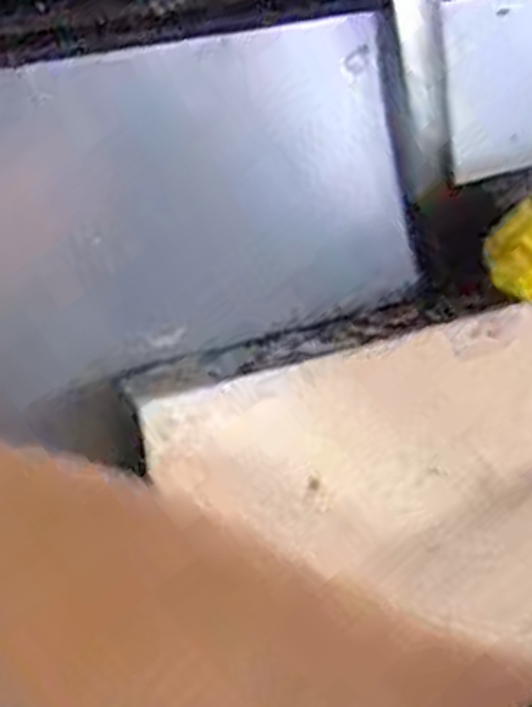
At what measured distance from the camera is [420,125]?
0.449 meters

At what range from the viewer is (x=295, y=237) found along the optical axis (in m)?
0.471

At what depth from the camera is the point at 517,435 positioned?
1.757 feet

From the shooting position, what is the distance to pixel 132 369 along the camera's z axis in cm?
45.6

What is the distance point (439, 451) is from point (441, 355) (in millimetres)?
52

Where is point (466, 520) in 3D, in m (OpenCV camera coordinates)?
(0.101, 0.084, 0.541)

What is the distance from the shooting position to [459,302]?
0.480 metres

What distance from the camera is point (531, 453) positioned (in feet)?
1.787

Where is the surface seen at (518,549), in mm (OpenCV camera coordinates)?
(137, 106, 574)

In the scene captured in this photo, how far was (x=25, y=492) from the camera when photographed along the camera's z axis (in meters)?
0.304

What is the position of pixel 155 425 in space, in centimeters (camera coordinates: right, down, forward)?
(-4.4, 2.9, 43.7)

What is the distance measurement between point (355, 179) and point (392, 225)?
2.7 cm

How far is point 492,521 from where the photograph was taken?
0.554 meters

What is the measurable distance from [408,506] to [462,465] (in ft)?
0.114

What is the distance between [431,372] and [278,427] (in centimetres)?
7.7

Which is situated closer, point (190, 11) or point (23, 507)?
point (23, 507)

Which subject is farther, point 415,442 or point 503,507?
point 503,507

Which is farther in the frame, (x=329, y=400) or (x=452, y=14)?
(x=452, y=14)

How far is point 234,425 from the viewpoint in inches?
17.77

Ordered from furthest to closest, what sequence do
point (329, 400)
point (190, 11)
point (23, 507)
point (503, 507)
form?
point (503, 507) > point (329, 400) > point (190, 11) > point (23, 507)

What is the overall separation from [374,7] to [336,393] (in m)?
0.155

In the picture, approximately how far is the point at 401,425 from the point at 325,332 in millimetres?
56

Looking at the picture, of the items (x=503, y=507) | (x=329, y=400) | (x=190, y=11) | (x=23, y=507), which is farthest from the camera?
(x=503, y=507)
